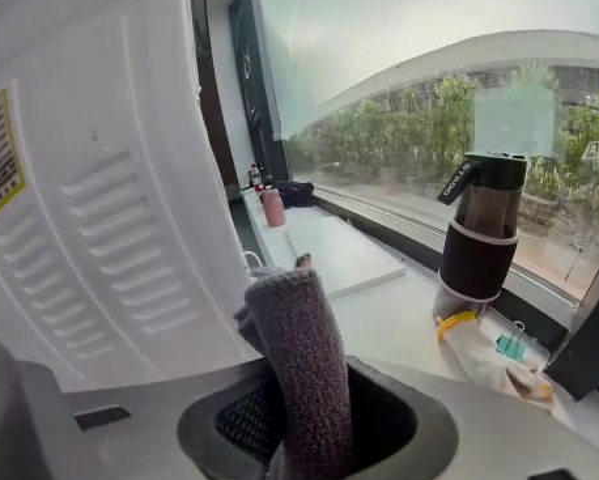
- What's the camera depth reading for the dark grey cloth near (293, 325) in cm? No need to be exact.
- 7 cm
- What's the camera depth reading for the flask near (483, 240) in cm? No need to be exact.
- 17 cm
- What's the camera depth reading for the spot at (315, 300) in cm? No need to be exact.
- 7 cm
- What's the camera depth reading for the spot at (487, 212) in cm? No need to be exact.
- 16 cm
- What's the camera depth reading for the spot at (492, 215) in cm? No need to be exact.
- 16 cm
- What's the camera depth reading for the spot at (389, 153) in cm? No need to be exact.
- 56 cm
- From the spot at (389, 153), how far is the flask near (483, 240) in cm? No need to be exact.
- 48 cm
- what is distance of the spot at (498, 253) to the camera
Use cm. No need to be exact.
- 16 cm
